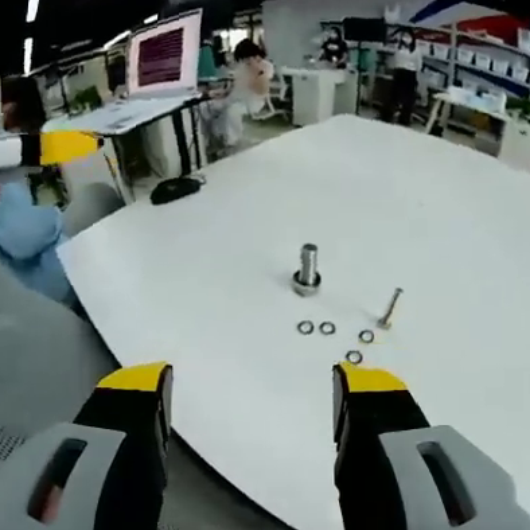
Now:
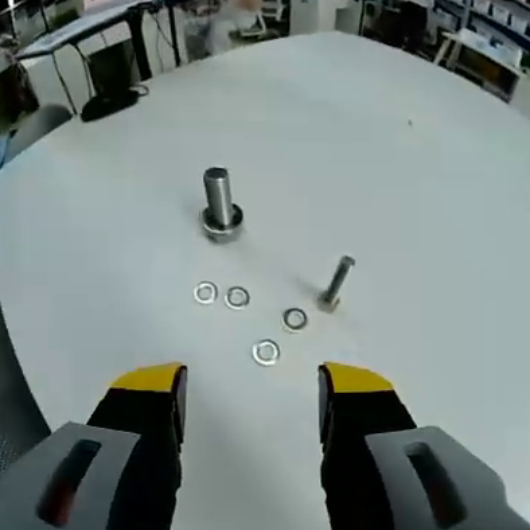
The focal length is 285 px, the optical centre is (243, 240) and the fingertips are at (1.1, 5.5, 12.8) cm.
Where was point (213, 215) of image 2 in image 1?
[303, 277]
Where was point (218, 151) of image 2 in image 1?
[283, 227]
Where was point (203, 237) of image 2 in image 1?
[293, 293]
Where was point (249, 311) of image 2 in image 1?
[336, 336]
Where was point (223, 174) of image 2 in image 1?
[315, 248]
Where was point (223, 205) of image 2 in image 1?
[311, 270]
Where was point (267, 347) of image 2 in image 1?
[353, 355]
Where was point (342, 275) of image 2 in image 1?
[394, 302]
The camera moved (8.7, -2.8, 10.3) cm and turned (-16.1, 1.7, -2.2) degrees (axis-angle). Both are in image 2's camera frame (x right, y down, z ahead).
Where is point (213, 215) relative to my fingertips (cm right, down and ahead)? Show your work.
Same point in image 1: (303, 277)
Lens distortion: small
Without the rotation = (303, 277) rotated by (16.1, -1.7, 2.2) degrees = (294, 199)
Parallax in x = 294 - 213 = 81 px
Pixels from centre = 294 - 243 = 51 px
Depth = (focal length * move right - pixels from centre * move ahead) / parallax = (285 * 8.7 - 51 * 10.3) / 81 = (2479.5 - 525.3) / 81 = 1954.2 / 81 = 24.1 cm
Right of the camera = (x - centre x) * depth / focal length = (213 - 243) * 24.1 / 285 = -2.5 cm
Down from the camera = (y - centre y) * depth / focal length = (215 - 240) * 24.1 / 285 = -2.1 cm
From the fingertips = (right, down, depth) - fingertips = (-2.5, -2.1, 24.1) - (1.1, 5.5, 12.8) = (-3.6, -7.6, 11.3) cm
Between the fingers? no
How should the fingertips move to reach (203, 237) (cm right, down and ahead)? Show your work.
Same point in image 1: (293, 293)
Lens distortion: small
Without the rotation = (293, 293) rotated by (16.1, -1.7, 2.2) degrees = (283, 214)
Parallax in x = 283 - 203 = 80 px
Pixels from centre = 283 - 243 = 40 px
Depth = (focal length * move right - pixels from centre * move ahead) / parallax = (285 * 8.7 - 40 * 10.3) / 80 = (2479.5 - 412) / 80 = 2067.5 / 80 = 25.8 cm
Right of the camera = (x - centre x) * depth / focal length = (203 - 243) * 25.8 / 285 = -3.6 cm
Down from the camera = (y - centre y) * depth / focal length = (237 - 240) * 25.8 / 285 = -0.3 cm
From the fingertips = (right, down, depth) - fingertips = (-3.6, -0.3, 25.8) - (1.1, 5.5, 12.8) = (-4.7, -5.8, 13.0) cm
Between the fingers? no
